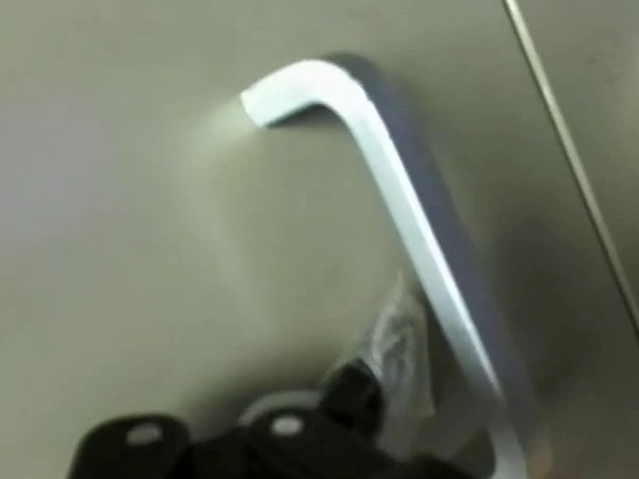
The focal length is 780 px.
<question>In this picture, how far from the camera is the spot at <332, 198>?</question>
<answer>17 centimeters</answer>
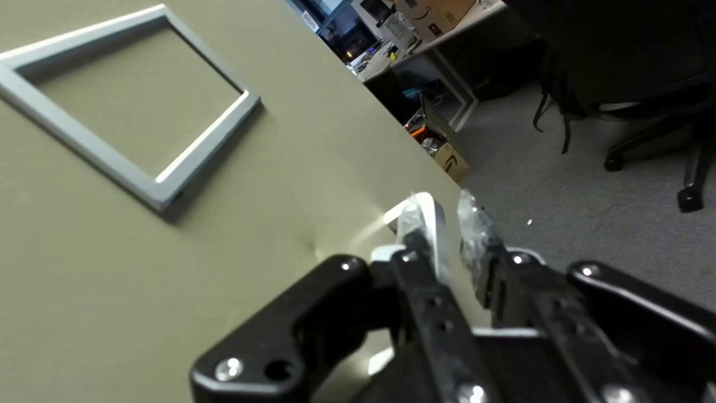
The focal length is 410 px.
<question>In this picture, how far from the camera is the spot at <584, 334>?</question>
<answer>9 centimeters</answer>
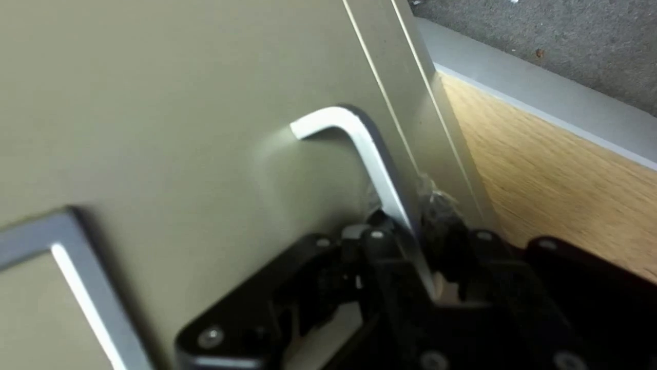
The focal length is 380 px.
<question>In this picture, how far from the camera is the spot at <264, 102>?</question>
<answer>15 centimeters</answer>
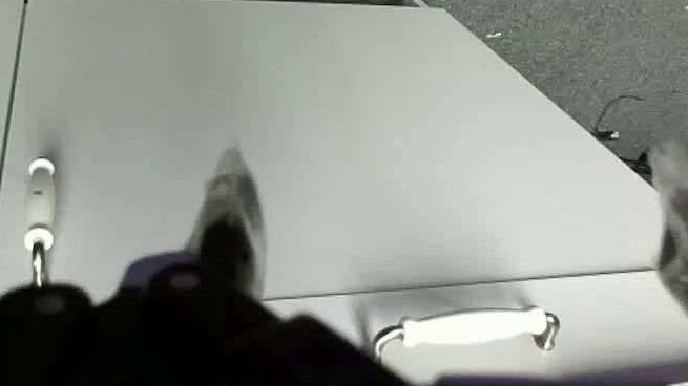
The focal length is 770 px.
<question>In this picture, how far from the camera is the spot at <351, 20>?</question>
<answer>111 centimeters</answer>
